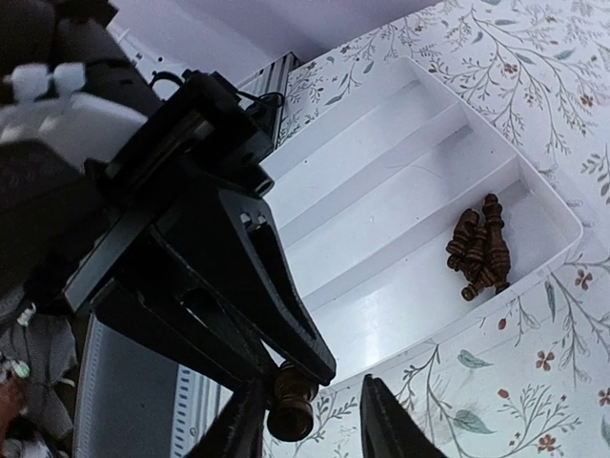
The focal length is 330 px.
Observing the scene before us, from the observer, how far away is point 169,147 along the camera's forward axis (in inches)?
3.58

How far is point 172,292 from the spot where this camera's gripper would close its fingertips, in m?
0.05

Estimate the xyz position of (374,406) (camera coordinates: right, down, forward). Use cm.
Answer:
(1.8, 4.8, 7.6)

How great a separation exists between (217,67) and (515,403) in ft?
2.30

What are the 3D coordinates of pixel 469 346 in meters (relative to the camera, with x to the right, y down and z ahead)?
(0.117, 0.086, 0.202)

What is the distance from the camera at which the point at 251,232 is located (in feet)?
0.41

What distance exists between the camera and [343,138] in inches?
14.37

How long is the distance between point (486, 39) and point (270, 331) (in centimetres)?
39.3

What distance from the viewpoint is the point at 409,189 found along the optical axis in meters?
0.28

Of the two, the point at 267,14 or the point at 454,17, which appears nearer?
the point at 454,17

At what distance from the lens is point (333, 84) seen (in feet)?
1.41

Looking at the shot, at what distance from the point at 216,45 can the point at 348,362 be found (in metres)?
0.59

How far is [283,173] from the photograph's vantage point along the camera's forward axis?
39.9 cm

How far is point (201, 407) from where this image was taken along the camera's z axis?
12.73 inches

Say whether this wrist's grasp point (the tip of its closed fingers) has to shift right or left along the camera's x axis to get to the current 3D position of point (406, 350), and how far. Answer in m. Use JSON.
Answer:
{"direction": "right", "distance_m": 0.068}

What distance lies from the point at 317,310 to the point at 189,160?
0.22 meters

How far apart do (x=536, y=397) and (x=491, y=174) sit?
0.16 m

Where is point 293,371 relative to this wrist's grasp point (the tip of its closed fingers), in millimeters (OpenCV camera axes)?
(-6, -3, 9)

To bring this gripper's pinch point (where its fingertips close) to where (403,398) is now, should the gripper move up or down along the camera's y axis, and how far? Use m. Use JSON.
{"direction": "down", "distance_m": 0.077}

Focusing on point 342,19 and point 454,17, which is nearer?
point 454,17

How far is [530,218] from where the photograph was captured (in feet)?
0.68

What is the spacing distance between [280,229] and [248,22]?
1.371 feet

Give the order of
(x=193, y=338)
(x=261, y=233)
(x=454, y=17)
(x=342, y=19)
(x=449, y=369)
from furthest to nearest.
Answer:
(x=342, y=19) > (x=454, y=17) > (x=449, y=369) > (x=261, y=233) > (x=193, y=338)

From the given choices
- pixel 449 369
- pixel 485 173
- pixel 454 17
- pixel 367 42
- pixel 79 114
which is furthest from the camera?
pixel 367 42

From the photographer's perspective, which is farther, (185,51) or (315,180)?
(185,51)

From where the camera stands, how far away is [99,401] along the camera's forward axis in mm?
478

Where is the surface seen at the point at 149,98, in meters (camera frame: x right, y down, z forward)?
(-0.062, -0.050, 0.111)
